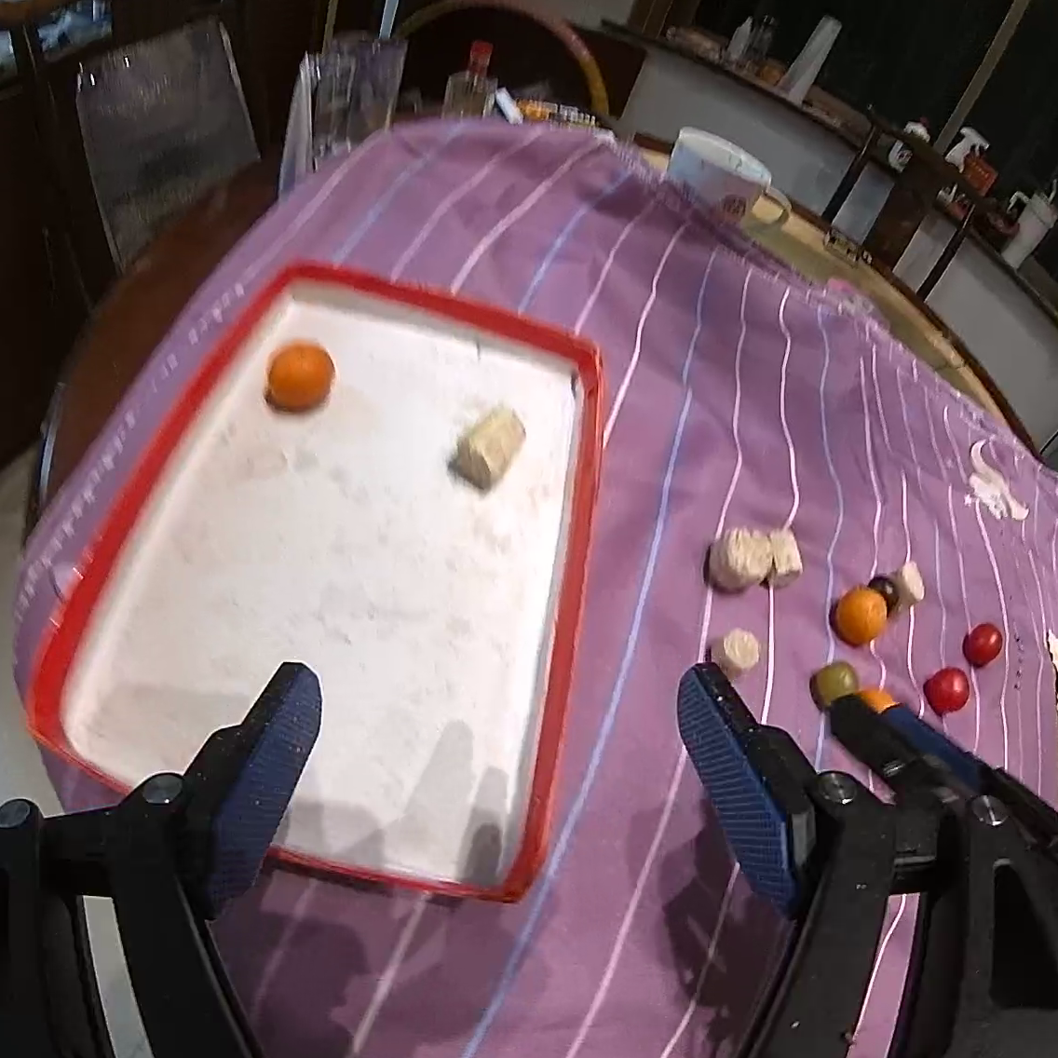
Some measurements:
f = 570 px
Input: Given the location of the red-rimmed tray at (105, 543), what camera-frame translation (left/right, up/down, forward/back) would bring the pale block at (490, 448) to it?
Output: Left by 16.7 centimetres / down by 4.5 centimetres / back by 6.8 centimetres
Input: With the gripper fingers opening to 6 centimetres, is the pale block at (490, 448) too wide to fit between them?
Output: No
